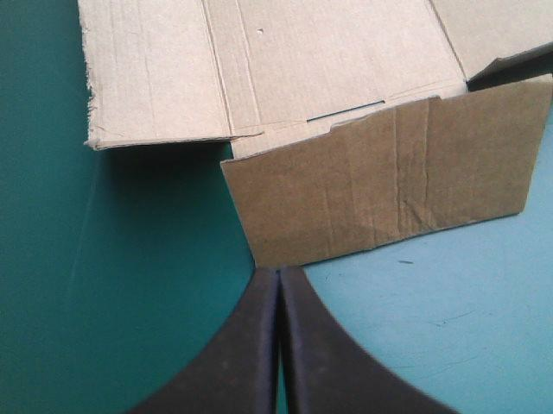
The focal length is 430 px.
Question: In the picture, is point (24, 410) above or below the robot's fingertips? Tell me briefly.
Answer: Point (24, 410) appears below the robot's fingertips in the picture.

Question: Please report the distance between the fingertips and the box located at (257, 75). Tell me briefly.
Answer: Roughly 0.245 m.

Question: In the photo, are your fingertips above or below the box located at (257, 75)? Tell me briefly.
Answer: The fingertips appear below the box located at (257, 75) in the photo.

